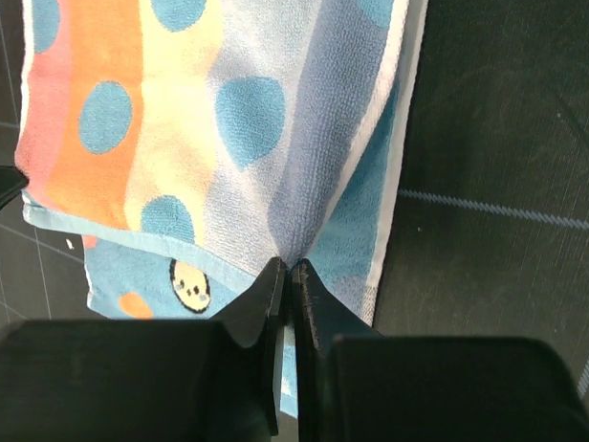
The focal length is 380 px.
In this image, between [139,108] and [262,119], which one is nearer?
[262,119]

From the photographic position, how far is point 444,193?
15.6 centimetres

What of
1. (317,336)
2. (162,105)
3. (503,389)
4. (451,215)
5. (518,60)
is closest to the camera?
(503,389)

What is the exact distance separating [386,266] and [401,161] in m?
0.05

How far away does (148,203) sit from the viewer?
0.21m

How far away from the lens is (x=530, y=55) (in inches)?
5.10

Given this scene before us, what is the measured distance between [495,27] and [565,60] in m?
0.03

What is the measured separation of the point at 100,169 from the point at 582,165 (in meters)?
0.24

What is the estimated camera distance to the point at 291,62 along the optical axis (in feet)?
0.53

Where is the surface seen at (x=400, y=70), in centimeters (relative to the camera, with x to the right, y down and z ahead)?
(4.1, -5.9, 14.5)

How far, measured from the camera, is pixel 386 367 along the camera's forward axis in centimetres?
3.2

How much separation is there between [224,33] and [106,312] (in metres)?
0.25

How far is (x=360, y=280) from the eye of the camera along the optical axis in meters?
0.18

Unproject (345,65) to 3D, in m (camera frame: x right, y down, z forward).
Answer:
(0.020, -0.061, 0.147)

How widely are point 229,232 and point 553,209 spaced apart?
5.32 inches

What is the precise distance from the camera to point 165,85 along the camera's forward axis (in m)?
0.20

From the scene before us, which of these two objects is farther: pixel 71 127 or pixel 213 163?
pixel 71 127

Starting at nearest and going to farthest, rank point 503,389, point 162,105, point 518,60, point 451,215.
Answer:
point 503,389 → point 518,60 → point 451,215 → point 162,105

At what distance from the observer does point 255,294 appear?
0.339ft

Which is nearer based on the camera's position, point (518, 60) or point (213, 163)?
point (518, 60)

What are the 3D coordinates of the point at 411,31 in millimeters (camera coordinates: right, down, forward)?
(44, -72, 141)

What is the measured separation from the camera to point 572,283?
5.48 inches

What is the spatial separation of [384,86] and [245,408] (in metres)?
0.12
